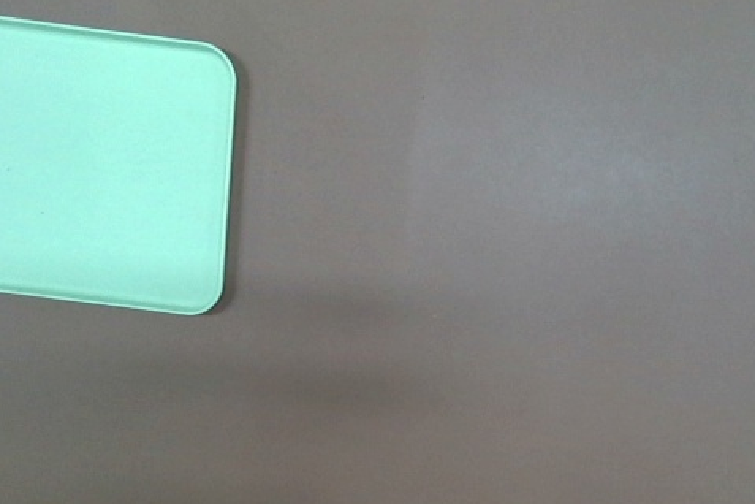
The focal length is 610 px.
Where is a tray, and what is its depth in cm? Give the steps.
Position in the image: (91, 137)
Edge pixels: (67, 298), (99, 30)
Apparent size = √((99 − 67)² + (298 − 30)²) = 270 px
Actual size ≈ 26.5 cm
Depth = focal length × actual size ÷ apparent size = 610 × 26.5 ÷ 270 = 59.9 cm
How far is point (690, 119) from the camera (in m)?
0.592
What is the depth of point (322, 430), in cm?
64.6
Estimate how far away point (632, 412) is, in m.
0.638
